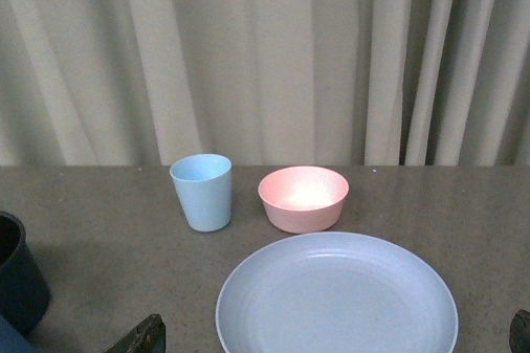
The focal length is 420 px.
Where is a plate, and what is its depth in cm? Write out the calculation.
Location: (335, 320)
Opposite edges: (216, 321), (457, 321)
Size in the image = 457 − 216 = 241 px
Real size ≈ 21.8 cm
Depth = focal length × real size ÷ size in the image = 420 × 21.8 ÷ 241 = 38.0 cm
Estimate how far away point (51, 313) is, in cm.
43.1
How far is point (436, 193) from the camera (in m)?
0.64
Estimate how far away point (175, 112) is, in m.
0.67
